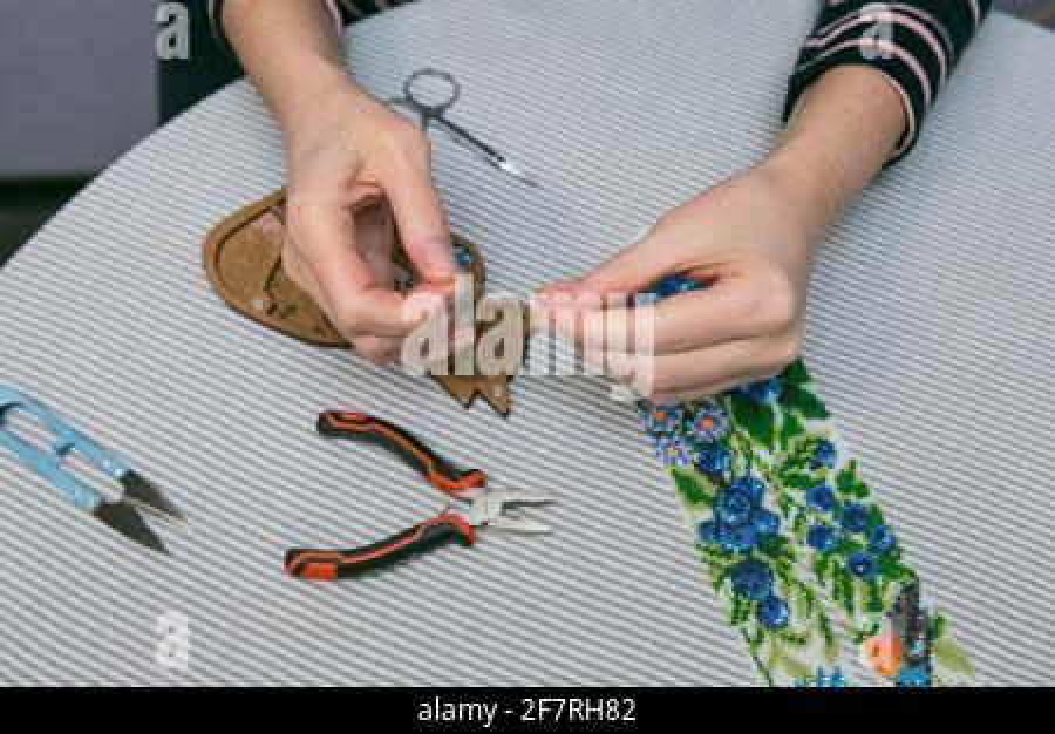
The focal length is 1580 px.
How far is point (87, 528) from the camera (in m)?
0.66
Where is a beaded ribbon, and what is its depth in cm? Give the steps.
Position in the image: (798, 540)
Opposite edges: (657, 291), (901, 685)
Size in pixels = sqrt((901 - 657)^2 + (685 - 291)^2) = 463 px
Actual size: about 19.9 cm
Depth = focal length * actual size / size in pixels = 1580 * 19.9 / 463 = 67.9 cm
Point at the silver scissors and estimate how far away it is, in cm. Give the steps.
Position in the image: (441, 118)
Opposite edges: (406, 80), (535, 184)
Size in pixels = sqrt((535 - 406)^2 + (184 - 80)^2) = 166 px
Actual size: about 7.8 cm
Depth = focal length * actual size / size in pixels = 1580 * 7.8 / 166 = 74.2 cm
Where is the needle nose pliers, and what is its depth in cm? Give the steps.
Position in the image: (425, 531)
Opposite edges: (287, 554), (547, 495)
Size in pixels = sqrt((547 - 287)^2 + (554 - 495)^2) = 267 px
Actual size: about 11.2 cm
Depth = focal length * actual size / size in pixels = 1580 * 11.2 / 267 = 66.3 cm
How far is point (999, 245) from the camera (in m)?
0.75
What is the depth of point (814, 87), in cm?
75.9
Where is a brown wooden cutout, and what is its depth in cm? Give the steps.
Position in the image: (298, 313)
Opposite edges: (205, 245), (519, 367)
Size in pixels = sqrt((519 - 205)^2 + (367 - 245)^2) = 337 px
Actual size: about 15.2 cm
Depth = focal length * actual size / size in pixels = 1580 * 15.2 / 337 = 71.3 cm
